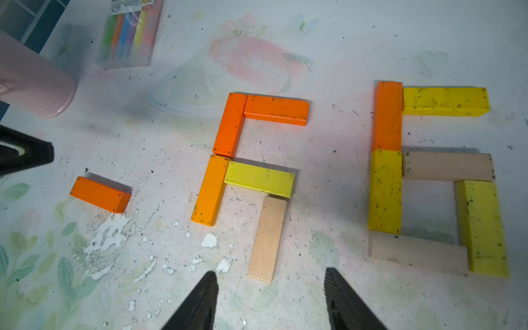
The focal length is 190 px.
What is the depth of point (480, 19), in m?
0.26
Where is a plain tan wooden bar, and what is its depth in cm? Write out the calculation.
Location: (267, 238)
Endpoints: (255, 236), (280, 241)
Apparent size = √((280 − 255)² + (241 − 236)²) = 25 px
Real size ≈ 3.0 cm
Depth = focal length × real size ÷ apparent size = 190 × 3.0 ÷ 25 = 22.8 cm
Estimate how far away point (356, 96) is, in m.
0.26
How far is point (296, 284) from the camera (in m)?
0.22
